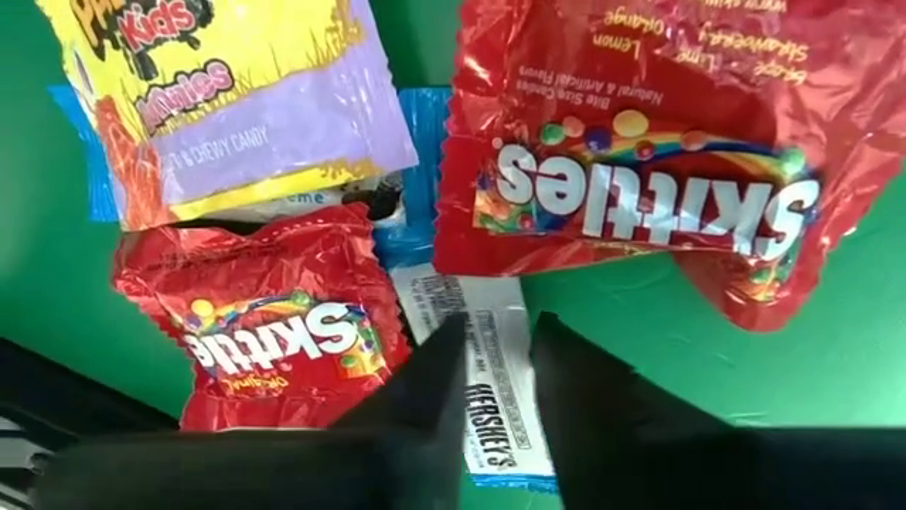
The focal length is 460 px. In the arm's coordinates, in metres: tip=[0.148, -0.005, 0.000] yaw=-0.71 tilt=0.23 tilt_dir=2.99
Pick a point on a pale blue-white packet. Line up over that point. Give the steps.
Pale blue-white packet: pixel (487, 340)
Spot straight below the gripper: (504, 332)
Offset right in the image: about -0.004 m
Offset up in the image: about -0.003 m
Image right, in the arm's axes = (cos(yaw), sin(yaw)) = (cos(-0.71), sin(-0.71)) = (0.758, -0.652)
Image up, in the arm's axes = (-sin(yaw), cos(yaw)) = (0.652, 0.758)
Move = offset right * image right + offset up * image up = -0.004 * (0.758, -0.652) + (-0.003) * (0.652, 0.758) = (-0.005, 0.000) m
Target = tip + move = (0.148, -0.005) + (-0.005, 0.000) = (0.143, -0.005) m
Distance to move = sqrt((-0.005)^2 + 0.000^2) = 0.005 m
Lined up already (within 0.02 m)? 0.005 < 0.02, so yes
